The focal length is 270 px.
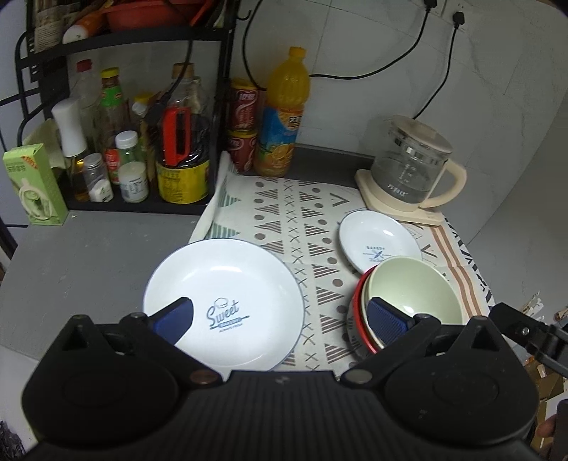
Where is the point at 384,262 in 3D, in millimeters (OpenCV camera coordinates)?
(135, 34, 333)

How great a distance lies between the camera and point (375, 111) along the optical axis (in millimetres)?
572

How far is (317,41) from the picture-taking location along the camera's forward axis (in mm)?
434

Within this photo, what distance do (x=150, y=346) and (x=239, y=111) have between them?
0.502m

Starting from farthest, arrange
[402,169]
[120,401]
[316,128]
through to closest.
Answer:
[316,128] > [402,169] > [120,401]

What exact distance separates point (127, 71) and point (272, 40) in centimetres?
31.2

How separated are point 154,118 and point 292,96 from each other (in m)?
0.257

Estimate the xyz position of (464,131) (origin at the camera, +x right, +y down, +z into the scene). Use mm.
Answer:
(551, -321, 619)

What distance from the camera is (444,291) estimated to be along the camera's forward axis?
1.087 feet

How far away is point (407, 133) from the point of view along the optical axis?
45.4 centimetres

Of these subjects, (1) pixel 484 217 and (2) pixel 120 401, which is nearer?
(2) pixel 120 401

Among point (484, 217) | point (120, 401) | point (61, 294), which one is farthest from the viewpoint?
point (484, 217)

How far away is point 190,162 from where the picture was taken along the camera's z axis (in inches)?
15.75

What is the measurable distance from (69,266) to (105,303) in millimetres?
112

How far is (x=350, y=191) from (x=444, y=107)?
0.373 meters

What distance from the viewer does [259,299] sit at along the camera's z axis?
37.4 cm

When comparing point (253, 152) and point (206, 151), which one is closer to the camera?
point (206, 151)

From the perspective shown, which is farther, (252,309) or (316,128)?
(316,128)

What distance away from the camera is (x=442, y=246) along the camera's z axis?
0.555 meters

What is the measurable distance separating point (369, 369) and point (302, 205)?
49.0 centimetres

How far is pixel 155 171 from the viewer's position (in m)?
0.449

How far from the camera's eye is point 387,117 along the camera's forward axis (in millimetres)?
585

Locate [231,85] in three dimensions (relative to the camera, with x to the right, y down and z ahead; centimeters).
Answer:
(-10.0, -29.6, 45.0)
